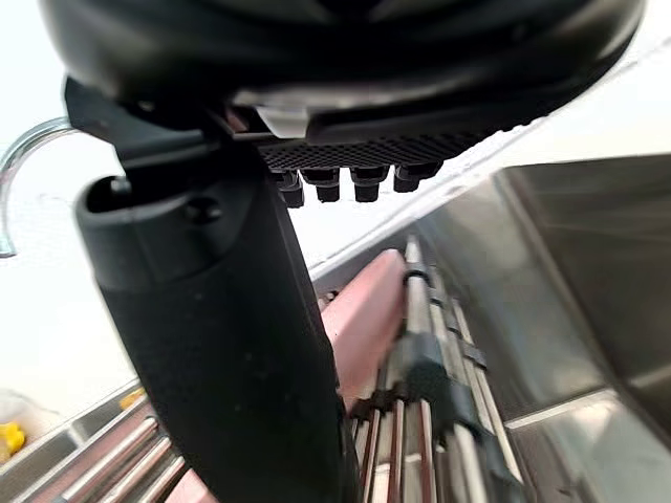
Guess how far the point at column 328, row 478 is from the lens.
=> approx. 7.6 cm
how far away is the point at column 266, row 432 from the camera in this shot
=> approx. 6.3 cm
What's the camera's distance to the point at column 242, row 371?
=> approx. 5.7 cm
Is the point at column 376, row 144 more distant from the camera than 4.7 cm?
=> yes
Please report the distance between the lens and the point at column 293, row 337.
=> approx. 6.1 cm
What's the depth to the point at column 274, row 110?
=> approx. 6.1 cm
